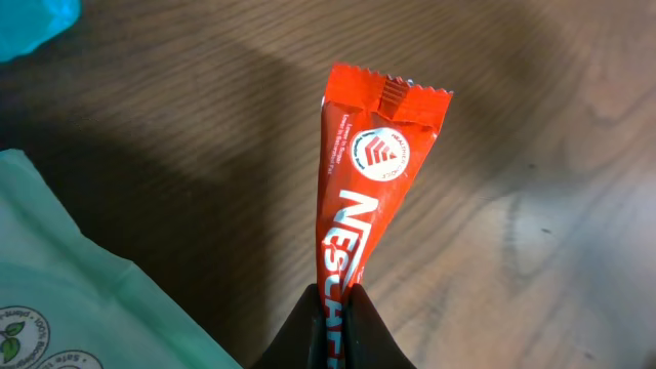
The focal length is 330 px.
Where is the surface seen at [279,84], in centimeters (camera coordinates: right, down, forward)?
(-2.1, -4.2, 14.0)

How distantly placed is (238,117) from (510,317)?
0.566 feet

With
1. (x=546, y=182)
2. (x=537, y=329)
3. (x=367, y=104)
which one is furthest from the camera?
(x=546, y=182)

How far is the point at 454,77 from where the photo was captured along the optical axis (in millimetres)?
192

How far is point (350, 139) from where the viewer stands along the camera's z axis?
0.085m

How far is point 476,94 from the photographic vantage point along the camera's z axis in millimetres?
199

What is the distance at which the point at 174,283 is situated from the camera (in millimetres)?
109

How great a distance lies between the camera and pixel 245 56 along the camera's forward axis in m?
0.135

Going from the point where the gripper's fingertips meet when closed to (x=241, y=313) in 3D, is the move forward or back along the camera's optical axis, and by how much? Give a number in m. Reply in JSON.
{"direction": "forward", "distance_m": 0.021}

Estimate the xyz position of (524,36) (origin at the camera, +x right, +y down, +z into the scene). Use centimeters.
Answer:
(14.0, -10.7, 23.8)

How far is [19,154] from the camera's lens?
0.084 meters

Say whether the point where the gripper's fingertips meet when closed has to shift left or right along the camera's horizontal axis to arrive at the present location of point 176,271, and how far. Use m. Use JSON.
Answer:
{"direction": "left", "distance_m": 0.050}

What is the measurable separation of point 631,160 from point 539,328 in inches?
7.83

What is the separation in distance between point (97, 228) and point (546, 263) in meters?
0.230

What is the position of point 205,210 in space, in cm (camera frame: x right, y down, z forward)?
(-4.4, 0.9, 11.7)

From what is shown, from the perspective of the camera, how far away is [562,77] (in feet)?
0.830

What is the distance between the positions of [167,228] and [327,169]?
0.062 metres

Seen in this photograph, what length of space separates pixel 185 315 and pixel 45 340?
30mm

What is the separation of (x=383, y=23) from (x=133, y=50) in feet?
0.389

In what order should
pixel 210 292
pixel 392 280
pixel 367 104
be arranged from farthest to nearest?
pixel 392 280, pixel 210 292, pixel 367 104

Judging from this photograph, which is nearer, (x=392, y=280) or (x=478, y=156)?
(x=392, y=280)

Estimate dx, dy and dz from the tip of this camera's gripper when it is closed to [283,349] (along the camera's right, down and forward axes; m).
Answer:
(-0.008, -0.003, -0.034)

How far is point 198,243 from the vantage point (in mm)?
114

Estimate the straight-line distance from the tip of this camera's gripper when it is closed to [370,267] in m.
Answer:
0.052

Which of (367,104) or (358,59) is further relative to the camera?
(358,59)

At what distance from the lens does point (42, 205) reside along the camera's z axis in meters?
0.082
